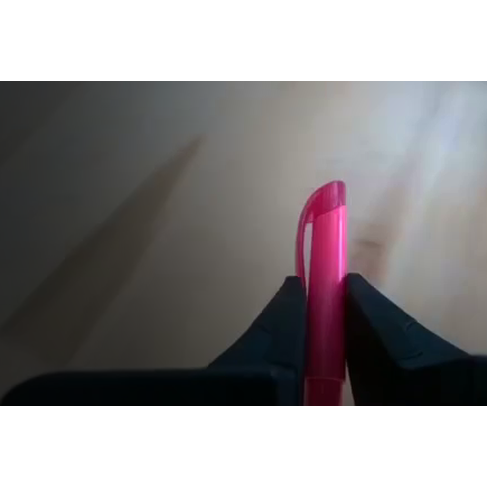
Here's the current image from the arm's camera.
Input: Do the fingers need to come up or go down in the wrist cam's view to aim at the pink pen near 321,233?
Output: up
